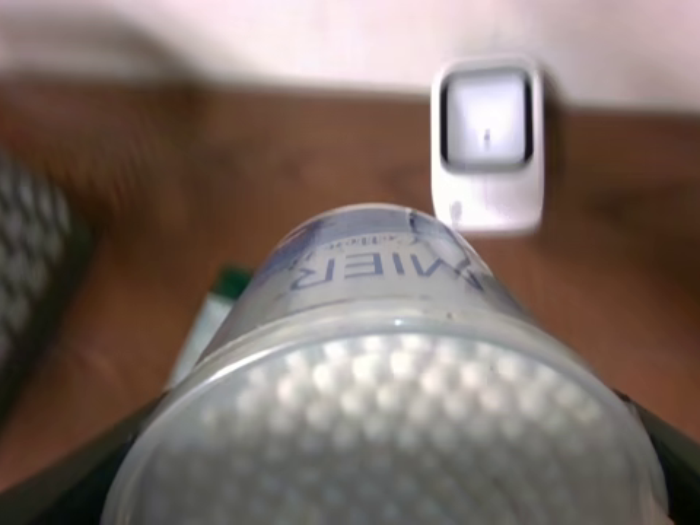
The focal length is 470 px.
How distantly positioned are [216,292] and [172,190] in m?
0.148

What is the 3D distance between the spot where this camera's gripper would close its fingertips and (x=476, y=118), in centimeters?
33.2

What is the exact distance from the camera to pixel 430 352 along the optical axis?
0.064 m

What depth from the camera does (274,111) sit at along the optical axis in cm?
54.4

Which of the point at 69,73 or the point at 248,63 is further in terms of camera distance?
the point at 69,73

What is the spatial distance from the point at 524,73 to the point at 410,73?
0.138m

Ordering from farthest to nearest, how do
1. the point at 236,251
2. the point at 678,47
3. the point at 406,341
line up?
1. the point at 236,251
2. the point at 678,47
3. the point at 406,341

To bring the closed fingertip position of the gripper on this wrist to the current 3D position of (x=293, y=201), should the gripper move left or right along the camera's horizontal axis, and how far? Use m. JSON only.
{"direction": "left", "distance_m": 0.064}

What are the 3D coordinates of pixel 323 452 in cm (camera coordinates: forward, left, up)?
(6.7, 0.4, -2.7)

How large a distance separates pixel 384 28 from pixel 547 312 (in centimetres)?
28.9

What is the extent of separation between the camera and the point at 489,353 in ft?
0.211

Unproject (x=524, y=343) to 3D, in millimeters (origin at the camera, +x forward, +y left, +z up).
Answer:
(65, -25, -11)

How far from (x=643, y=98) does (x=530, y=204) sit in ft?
0.529

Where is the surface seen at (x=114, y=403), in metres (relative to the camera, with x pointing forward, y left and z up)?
(0.465, 0.221, -0.133)

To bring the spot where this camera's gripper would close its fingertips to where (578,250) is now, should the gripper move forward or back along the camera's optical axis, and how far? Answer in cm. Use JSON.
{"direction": "forward", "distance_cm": 29.2}

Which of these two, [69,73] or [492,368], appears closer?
[492,368]

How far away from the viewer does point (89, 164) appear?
60.0 cm

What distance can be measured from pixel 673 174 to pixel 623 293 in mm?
121

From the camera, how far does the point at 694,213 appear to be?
36.9cm

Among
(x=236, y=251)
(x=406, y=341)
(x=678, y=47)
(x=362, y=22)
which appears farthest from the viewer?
(x=236, y=251)

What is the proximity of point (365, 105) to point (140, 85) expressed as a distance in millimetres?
315

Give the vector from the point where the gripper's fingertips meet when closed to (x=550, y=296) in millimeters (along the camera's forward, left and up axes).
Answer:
(285, -159, 6)

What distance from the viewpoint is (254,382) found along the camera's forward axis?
0.215ft

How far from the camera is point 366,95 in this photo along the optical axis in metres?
0.515

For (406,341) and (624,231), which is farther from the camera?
(624,231)

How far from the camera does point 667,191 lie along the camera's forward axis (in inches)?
15.02

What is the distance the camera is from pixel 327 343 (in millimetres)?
64
